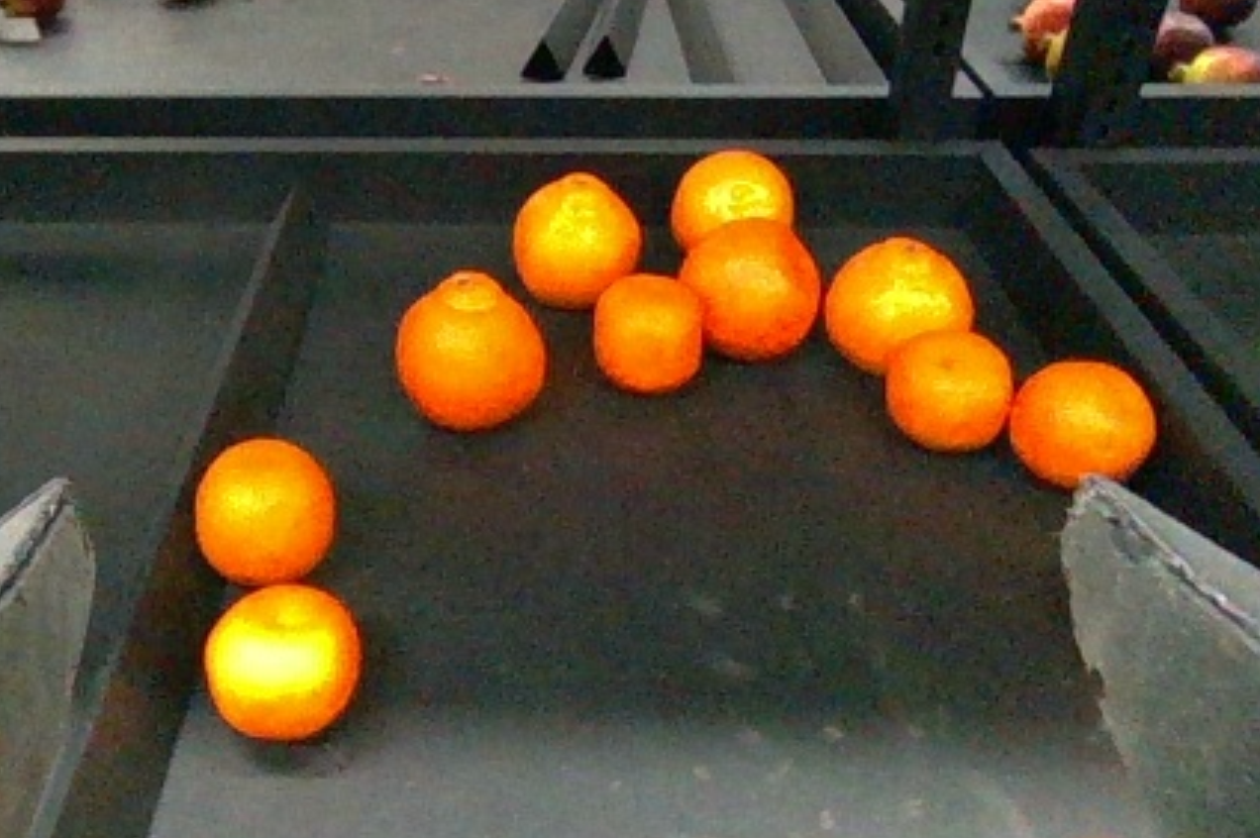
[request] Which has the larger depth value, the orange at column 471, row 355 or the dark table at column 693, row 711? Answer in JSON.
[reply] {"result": "orange"}
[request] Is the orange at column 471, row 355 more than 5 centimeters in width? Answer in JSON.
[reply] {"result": true}
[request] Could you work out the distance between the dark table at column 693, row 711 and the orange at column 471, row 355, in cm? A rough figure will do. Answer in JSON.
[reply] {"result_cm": 25}
